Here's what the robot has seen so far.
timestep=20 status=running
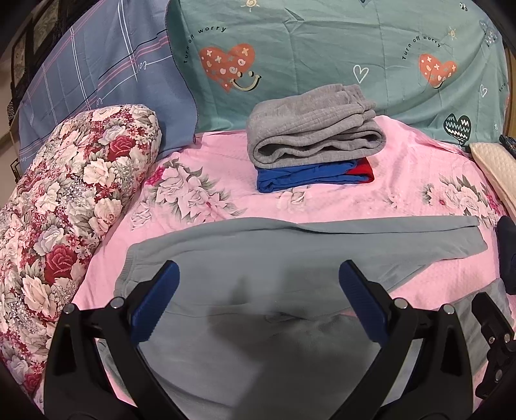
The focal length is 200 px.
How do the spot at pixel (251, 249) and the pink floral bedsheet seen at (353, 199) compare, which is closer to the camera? spot at pixel (251, 249)
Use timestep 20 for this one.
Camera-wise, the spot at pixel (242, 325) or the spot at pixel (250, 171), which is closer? spot at pixel (242, 325)
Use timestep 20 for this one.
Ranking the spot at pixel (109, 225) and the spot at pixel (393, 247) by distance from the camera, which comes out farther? spot at pixel (109, 225)
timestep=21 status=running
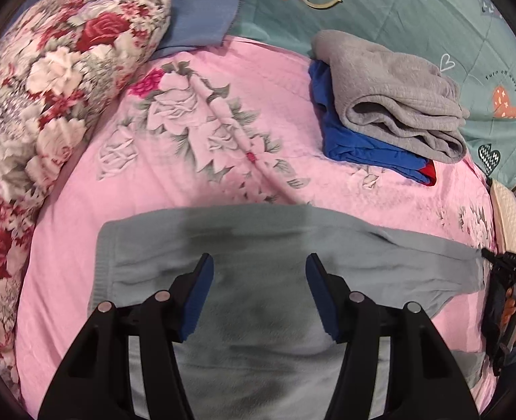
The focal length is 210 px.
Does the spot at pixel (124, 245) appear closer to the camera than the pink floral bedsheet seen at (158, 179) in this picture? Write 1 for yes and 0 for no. 1
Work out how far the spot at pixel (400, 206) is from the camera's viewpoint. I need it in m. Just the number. 0.224
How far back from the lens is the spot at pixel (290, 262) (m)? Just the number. 0.163
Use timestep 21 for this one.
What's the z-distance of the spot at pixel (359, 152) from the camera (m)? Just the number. 0.213
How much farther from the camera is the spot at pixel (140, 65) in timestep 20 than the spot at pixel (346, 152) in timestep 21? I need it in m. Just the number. 0.175
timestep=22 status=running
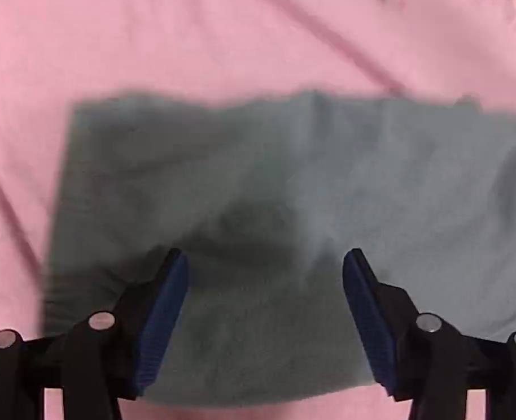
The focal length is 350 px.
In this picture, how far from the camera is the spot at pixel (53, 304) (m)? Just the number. 0.123
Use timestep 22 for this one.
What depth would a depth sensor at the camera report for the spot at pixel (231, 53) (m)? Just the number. 0.189
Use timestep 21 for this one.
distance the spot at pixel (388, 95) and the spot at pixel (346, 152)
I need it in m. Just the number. 0.083
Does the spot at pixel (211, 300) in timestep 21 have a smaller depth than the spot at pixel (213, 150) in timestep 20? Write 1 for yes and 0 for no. 1
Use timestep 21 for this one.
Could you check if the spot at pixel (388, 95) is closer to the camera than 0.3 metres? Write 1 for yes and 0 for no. 1
